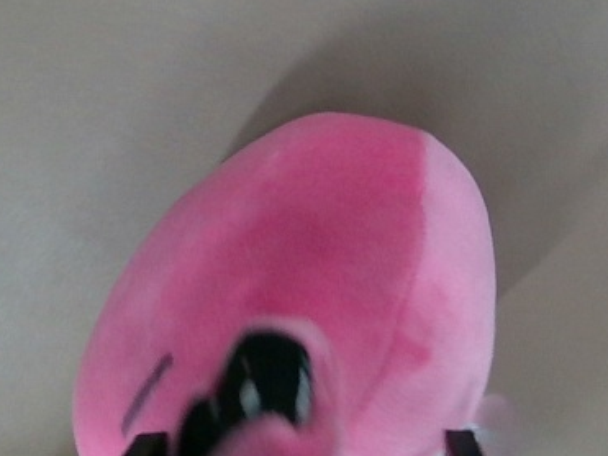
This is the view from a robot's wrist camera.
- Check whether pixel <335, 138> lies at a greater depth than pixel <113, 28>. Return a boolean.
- false
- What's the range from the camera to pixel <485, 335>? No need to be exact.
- 22cm
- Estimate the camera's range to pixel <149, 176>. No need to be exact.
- 30cm
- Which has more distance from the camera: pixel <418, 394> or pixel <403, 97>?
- pixel <403, 97>
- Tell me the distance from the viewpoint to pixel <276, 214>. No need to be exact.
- 20cm
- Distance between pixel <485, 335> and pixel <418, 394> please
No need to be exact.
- 4cm
